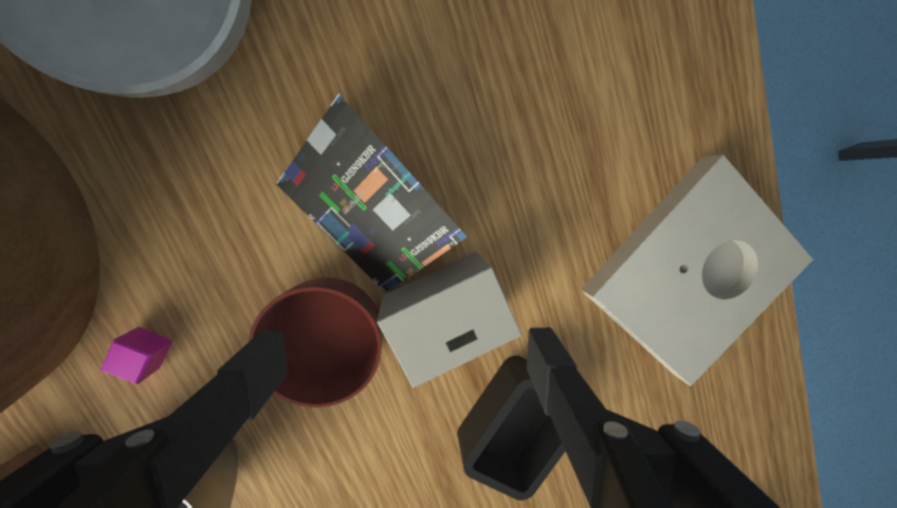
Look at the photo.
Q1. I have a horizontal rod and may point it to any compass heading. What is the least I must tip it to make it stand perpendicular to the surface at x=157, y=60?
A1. 63 deg

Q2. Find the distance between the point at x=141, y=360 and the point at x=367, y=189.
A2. 16 cm

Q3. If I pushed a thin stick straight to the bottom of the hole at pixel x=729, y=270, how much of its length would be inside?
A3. 1 cm

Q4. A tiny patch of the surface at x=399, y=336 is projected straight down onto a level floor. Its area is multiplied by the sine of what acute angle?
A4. 90 deg

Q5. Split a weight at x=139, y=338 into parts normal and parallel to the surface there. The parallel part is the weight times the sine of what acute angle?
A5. 90 deg

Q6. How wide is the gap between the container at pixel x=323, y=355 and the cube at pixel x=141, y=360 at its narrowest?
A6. 6 cm

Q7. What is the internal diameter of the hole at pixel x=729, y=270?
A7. 4 cm

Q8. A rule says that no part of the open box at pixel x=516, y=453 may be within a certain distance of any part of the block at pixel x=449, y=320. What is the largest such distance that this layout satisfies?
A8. 4 cm

